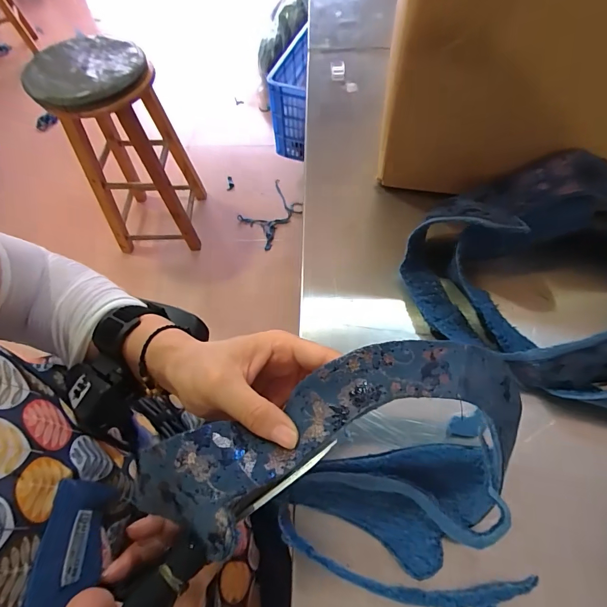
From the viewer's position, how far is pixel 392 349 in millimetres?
205

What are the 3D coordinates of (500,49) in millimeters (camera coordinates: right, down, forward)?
(135, -175, 260)

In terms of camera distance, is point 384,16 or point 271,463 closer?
point 271,463

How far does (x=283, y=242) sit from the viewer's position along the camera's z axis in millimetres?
1408

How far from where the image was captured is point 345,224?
626 mm

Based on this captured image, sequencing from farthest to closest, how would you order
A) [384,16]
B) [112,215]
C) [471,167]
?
[112,215], [384,16], [471,167]

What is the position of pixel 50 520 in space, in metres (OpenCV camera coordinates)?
(-0.150, 0.129, 0.225)

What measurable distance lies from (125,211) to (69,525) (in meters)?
1.533

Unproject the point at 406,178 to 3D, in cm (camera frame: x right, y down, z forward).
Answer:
(10.2, -12.3, 37.4)

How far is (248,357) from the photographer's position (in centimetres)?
24.0

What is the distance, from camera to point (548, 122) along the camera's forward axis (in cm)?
30.8

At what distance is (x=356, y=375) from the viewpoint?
0.208 metres

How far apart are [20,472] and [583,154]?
448mm

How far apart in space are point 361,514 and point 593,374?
0.618ft

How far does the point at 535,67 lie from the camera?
27.0 centimetres

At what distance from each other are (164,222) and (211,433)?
1.519m

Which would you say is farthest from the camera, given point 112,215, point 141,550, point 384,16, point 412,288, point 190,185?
point 190,185

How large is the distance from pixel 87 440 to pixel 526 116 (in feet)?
1.379

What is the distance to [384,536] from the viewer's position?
233 millimetres

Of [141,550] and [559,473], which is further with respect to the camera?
[559,473]

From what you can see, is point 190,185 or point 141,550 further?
point 190,185

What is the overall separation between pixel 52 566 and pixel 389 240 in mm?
552

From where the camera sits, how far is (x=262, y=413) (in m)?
0.213
